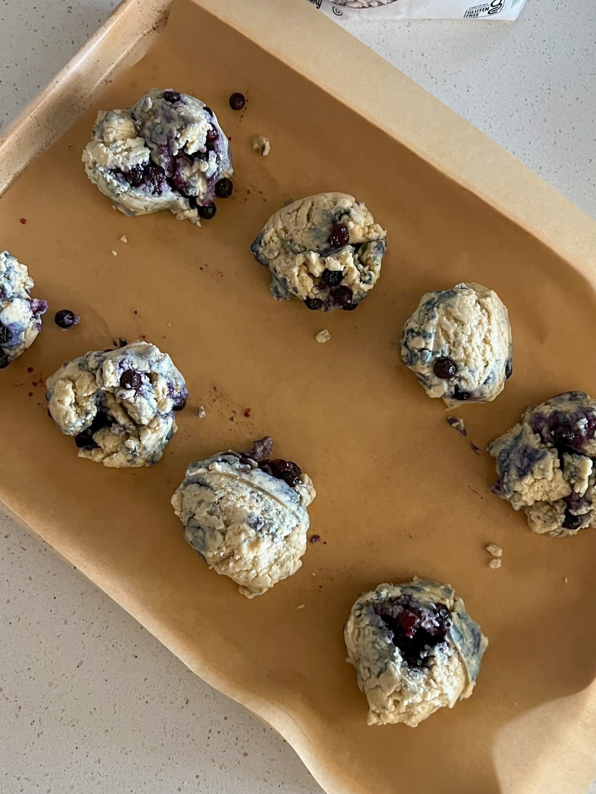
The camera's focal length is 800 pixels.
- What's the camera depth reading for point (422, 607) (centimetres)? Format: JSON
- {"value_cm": 39.6}
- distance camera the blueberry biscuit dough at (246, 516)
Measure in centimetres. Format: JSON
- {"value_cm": 39.2}
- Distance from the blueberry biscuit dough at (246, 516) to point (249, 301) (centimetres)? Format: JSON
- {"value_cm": 11.7}
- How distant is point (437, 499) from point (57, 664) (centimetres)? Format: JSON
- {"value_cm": 22.2}
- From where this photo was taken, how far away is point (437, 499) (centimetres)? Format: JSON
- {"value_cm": 42.5}
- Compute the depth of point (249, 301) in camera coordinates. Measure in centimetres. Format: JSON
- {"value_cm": 43.0}
